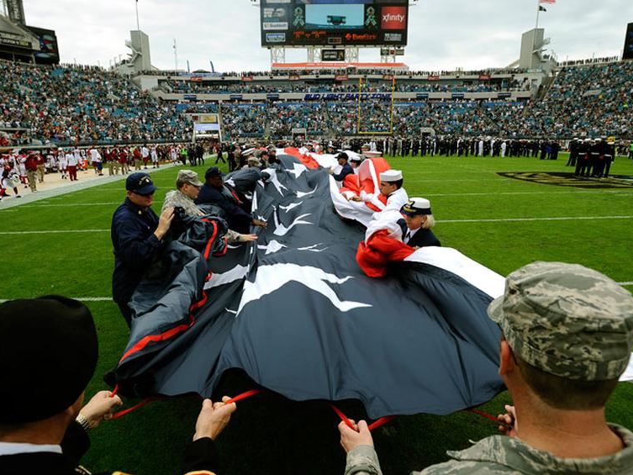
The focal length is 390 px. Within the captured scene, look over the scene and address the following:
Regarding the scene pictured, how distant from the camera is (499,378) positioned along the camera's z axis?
7.45 ft

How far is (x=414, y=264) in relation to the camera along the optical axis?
10.8 ft

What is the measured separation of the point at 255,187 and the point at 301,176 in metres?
2.29

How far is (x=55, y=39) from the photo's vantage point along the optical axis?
52.1 m

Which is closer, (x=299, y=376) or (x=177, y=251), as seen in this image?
(x=299, y=376)

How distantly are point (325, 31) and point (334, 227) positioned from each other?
50008mm

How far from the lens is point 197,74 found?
6279 cm

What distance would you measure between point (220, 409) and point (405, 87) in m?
66.4

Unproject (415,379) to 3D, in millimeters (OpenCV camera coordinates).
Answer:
(581, 833, 2284)

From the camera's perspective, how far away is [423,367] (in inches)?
92.6

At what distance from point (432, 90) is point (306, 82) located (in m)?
19.8

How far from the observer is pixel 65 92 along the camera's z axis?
44.2 meters

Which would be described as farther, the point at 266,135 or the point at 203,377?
the point at 266,135

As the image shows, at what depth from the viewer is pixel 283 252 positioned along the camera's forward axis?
395cm

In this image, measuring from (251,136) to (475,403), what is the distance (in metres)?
53.9

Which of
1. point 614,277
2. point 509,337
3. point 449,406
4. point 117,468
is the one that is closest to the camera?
point 509,337

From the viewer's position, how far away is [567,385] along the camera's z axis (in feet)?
3.13

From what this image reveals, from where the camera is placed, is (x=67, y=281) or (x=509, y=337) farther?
(x=67, y=281)

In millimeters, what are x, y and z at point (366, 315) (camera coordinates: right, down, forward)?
(354, 559, 2783)

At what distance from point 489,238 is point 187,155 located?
1137 inches

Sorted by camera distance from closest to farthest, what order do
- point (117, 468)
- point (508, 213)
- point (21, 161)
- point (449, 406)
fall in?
point (449, 406), point (117, 468), point (508, 213), point (21, 161)

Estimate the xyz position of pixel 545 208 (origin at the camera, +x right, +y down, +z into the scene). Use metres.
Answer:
(6.34, -0.82, 10.80)

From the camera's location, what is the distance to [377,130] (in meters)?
53.2
